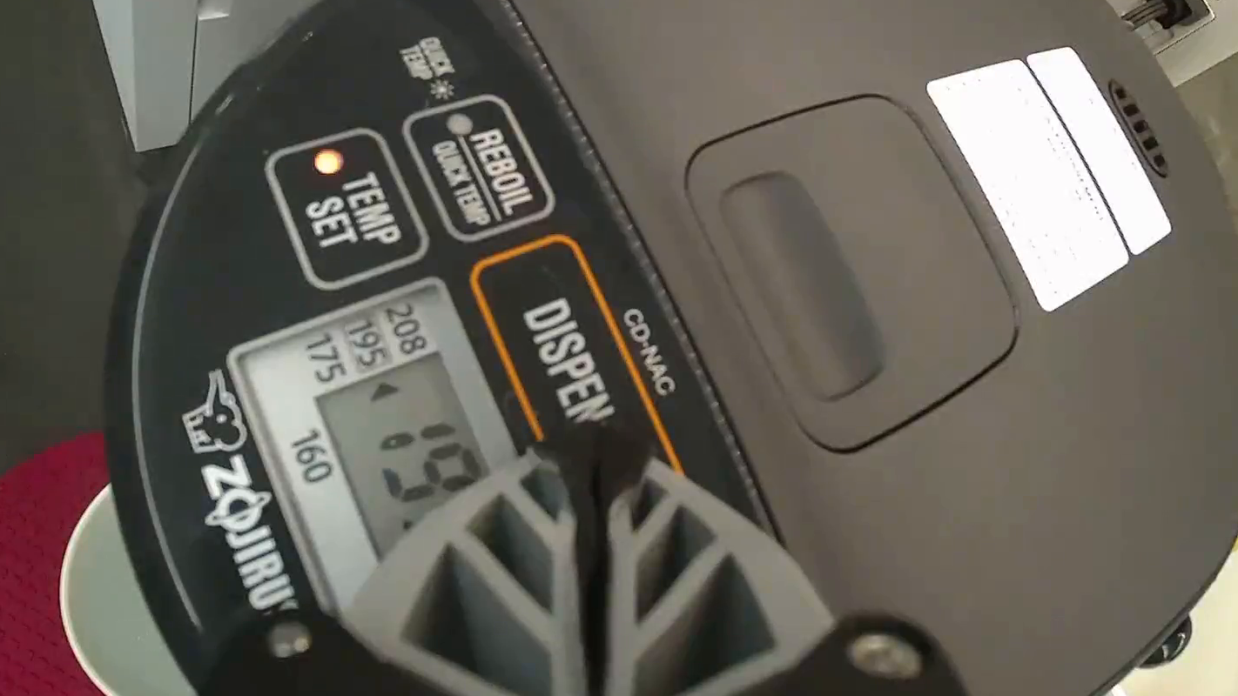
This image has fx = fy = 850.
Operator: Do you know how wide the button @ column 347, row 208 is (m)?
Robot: About 0.019 metres across.
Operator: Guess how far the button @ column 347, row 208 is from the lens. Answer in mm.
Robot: Its depth is about 127 millimetres.
